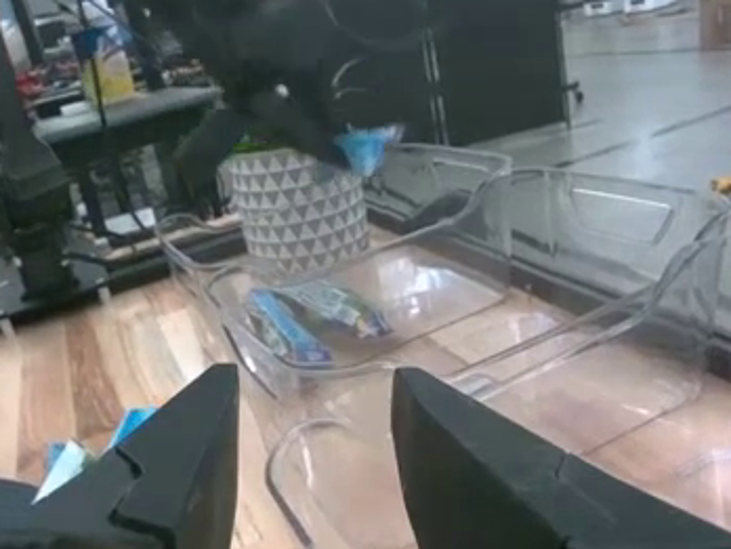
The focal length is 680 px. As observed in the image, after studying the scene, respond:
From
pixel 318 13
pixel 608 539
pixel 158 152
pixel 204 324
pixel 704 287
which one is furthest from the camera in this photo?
pixel 158 152

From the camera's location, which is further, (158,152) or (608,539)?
(158,152)

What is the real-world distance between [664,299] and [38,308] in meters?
0.58

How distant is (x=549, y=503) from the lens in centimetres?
6.8

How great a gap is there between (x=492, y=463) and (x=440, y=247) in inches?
23.72

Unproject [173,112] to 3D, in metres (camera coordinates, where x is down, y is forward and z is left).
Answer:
(-0.300, 1.229, 0.356)

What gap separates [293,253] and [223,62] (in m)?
0.26

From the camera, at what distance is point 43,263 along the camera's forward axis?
0.69 metres

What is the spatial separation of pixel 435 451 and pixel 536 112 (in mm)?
4858

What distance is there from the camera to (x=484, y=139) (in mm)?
4780

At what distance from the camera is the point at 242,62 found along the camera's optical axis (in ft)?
1.50

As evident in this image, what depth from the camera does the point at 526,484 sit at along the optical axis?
0.07 m

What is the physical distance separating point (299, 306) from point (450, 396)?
1.573ft

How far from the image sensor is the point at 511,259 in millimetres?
595

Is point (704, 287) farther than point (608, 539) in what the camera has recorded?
Yes

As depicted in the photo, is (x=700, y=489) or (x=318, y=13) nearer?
(x=700, y=489)

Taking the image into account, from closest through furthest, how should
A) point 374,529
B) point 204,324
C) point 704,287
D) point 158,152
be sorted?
1. point 374,529
2. point 704,287
3. point 204,324
4. point 158,152

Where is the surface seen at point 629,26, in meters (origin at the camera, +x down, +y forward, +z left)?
(-1.688, 4.981, -1.761)

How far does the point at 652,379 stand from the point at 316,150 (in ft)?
0.87

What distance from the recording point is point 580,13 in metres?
4.96

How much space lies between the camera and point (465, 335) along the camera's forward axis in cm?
51.9

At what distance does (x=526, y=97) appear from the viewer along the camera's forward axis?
15.318 ft

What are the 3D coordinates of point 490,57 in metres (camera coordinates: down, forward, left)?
(-1.394, 4.584, -0.783)
